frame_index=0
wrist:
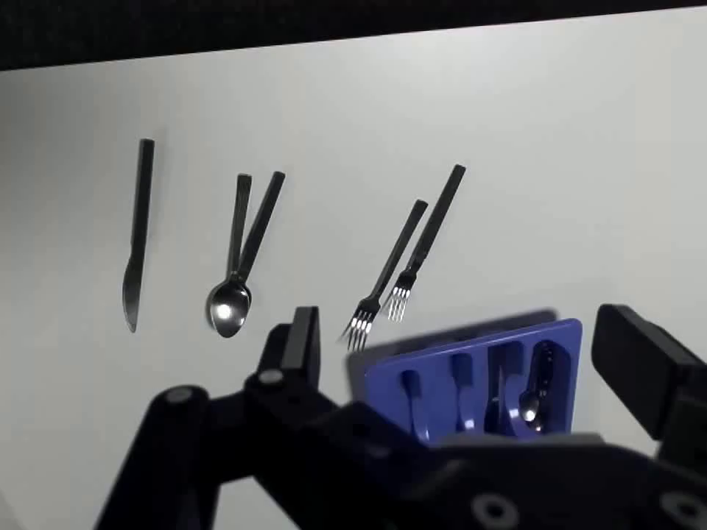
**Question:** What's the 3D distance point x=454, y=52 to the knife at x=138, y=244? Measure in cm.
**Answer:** ~37.3 cm

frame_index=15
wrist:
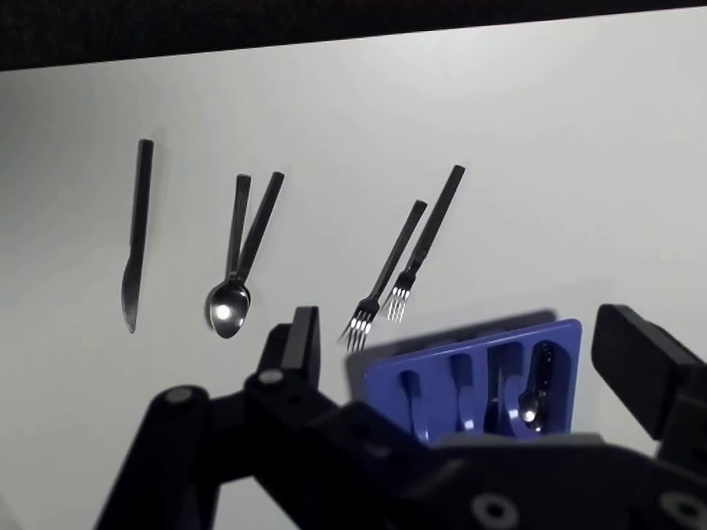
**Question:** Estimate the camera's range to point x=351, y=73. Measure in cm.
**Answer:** ~48.8 cm

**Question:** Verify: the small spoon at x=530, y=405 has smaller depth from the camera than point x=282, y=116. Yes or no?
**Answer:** no

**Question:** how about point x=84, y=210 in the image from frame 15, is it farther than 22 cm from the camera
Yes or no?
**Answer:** yes

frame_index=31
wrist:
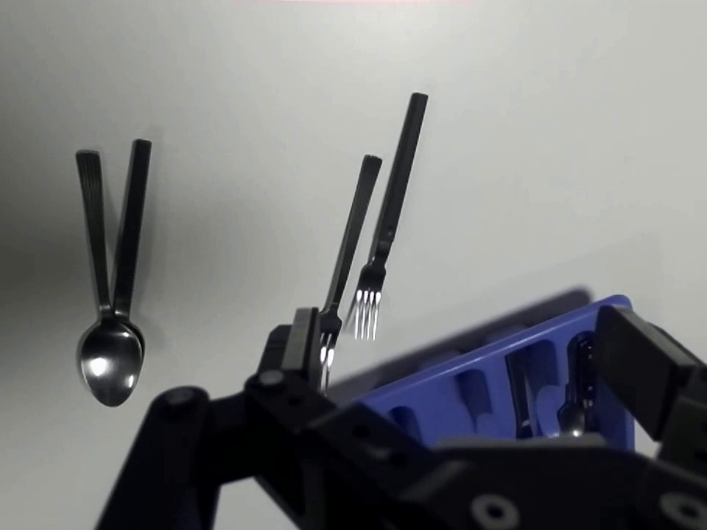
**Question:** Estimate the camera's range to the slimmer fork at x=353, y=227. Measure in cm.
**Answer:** ~39.3 cm

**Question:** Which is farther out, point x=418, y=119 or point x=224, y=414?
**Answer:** point x=418, y=119

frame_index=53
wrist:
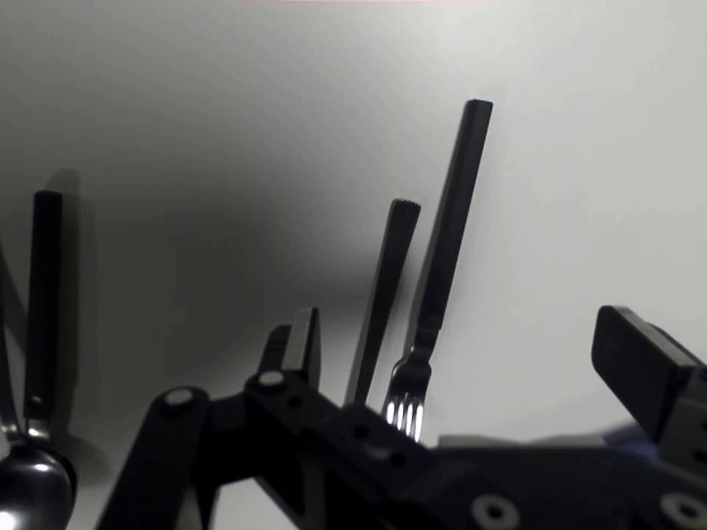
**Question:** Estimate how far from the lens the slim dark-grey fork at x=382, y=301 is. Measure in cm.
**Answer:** ~25.9 cm

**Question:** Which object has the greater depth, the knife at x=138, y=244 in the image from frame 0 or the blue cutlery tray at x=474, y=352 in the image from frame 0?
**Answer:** the blue cutlery tray

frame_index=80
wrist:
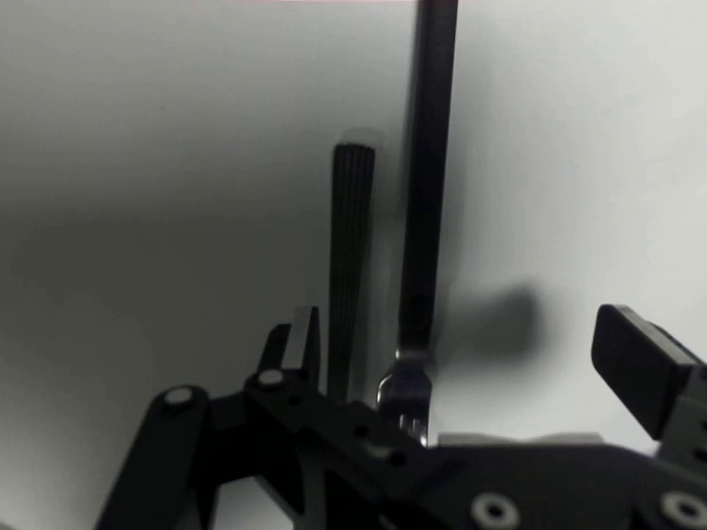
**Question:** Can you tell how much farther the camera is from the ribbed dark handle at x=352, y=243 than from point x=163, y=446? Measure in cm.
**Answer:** ~8.2 cm

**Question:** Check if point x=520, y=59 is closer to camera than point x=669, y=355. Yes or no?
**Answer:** no

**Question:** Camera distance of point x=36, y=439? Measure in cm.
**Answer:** ~19.5 cm

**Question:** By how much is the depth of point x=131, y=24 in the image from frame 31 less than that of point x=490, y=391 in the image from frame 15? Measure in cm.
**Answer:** 39.6 cm

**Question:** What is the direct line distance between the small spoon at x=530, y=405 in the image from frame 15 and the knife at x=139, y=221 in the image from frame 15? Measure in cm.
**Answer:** ~56.3 cm

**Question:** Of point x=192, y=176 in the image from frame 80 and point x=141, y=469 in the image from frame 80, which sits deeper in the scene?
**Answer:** point x=192, y=176 in the image from frame 80

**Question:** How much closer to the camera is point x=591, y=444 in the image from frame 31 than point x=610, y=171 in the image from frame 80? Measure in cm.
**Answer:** 8.4 cm

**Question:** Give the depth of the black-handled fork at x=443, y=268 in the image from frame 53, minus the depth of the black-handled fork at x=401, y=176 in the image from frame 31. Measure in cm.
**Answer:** -13.0 cm

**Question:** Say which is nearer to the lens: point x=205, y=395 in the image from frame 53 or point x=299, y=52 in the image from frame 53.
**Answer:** point x=205, y=395 in the image from frame 53

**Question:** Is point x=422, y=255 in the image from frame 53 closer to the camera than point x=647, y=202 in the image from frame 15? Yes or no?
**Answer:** yes

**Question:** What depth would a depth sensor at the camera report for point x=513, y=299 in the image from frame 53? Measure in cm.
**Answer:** ~27.0 cm

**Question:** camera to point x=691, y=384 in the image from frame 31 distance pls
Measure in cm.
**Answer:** ~10.8 cm

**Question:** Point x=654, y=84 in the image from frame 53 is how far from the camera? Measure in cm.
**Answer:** ~24.0 cm

